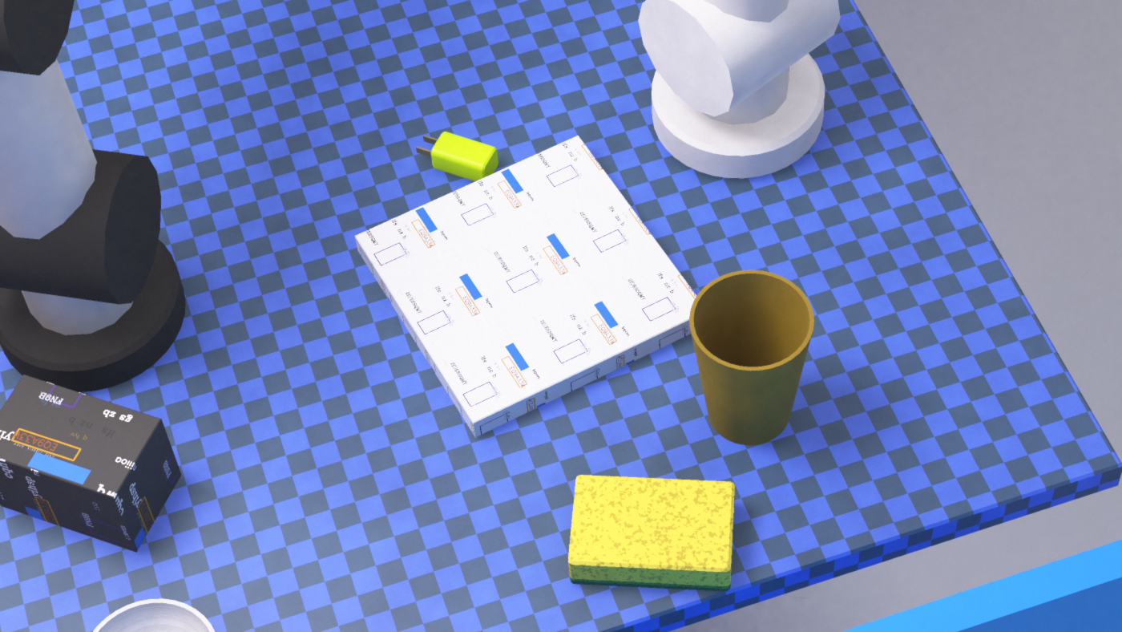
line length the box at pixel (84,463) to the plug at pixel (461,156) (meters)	0.4
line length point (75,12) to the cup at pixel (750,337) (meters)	0.7
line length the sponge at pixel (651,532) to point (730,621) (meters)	0.9
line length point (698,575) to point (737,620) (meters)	0.9
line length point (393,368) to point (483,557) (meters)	0.2
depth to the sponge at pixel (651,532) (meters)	1.5
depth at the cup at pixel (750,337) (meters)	1.6
